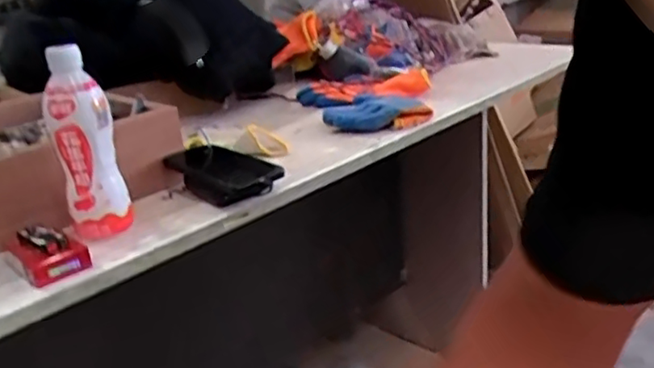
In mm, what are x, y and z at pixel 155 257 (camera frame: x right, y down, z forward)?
(-179, 77, 657)

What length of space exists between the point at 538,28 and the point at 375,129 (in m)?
2.07

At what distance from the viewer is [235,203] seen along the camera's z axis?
28.27 inches

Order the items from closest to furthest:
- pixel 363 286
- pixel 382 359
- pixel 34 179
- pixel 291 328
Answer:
pixel 34 179 → pixel 291 328 → pixel 363 286 → pixel 382 359

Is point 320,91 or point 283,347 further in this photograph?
point 283,347

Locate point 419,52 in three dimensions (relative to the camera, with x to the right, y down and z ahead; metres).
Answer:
(0.195, -0.277, 1.330)

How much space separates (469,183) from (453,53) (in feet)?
1.07

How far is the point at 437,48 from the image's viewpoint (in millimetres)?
1378

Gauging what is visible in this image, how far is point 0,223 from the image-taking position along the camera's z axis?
2.194 feet

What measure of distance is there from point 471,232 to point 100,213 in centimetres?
111.1

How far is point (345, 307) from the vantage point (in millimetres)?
1467

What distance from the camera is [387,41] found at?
4.230 feet

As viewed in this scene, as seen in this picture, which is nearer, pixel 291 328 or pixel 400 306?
pixel 291 328

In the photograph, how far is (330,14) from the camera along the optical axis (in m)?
1.40

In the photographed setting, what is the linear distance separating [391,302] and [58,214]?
1098 millimetres

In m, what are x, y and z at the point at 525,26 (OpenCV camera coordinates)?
(0.866, -0.689, 2.748)

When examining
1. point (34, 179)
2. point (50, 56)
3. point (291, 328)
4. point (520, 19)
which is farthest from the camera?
point (520, 19)

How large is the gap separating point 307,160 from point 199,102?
311 millimetres

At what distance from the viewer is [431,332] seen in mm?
1649

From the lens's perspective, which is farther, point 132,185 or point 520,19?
point 520,19

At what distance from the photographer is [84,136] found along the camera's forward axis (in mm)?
648

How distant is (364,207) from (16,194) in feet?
2.26

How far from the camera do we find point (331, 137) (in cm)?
96.4
